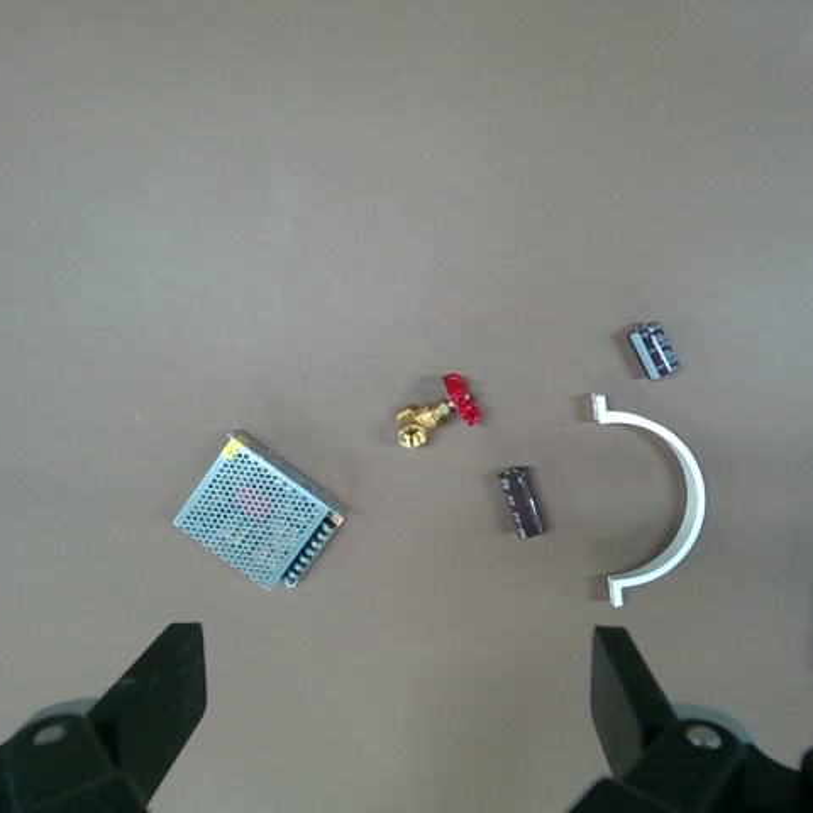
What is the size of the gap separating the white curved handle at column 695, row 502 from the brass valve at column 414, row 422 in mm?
103

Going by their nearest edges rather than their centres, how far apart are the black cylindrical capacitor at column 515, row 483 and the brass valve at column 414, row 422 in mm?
55

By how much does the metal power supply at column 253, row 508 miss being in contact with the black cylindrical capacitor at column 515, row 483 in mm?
143

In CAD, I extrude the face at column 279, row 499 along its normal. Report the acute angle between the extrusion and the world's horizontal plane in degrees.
82

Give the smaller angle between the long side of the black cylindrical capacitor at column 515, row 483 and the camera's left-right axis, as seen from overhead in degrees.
73

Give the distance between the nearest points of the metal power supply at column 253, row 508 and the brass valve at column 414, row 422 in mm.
78

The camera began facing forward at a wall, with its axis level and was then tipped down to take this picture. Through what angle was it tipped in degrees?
83

